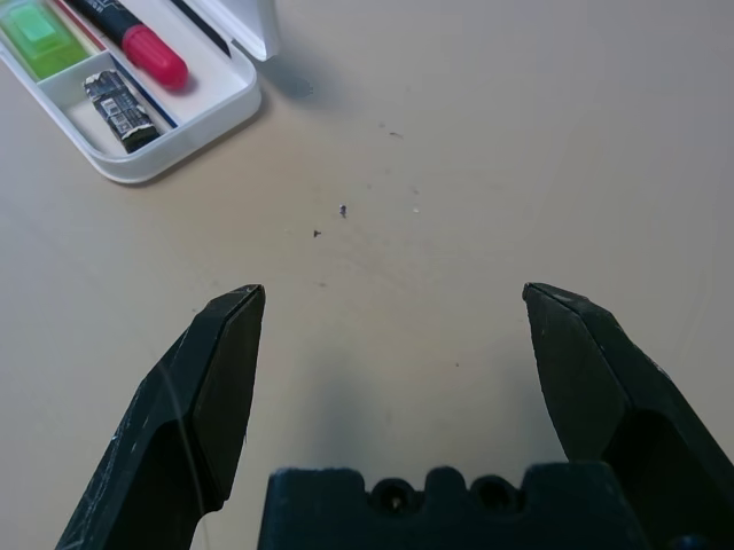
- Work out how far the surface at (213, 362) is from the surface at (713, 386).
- Just about 0.196 m.
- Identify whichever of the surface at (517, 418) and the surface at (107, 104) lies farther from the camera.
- The surface at (107, 104) is further away.
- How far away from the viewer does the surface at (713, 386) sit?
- Around 0.180 m.
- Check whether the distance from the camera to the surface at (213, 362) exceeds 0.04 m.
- Yes
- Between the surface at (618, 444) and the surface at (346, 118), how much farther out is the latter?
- 0.147 m farther.
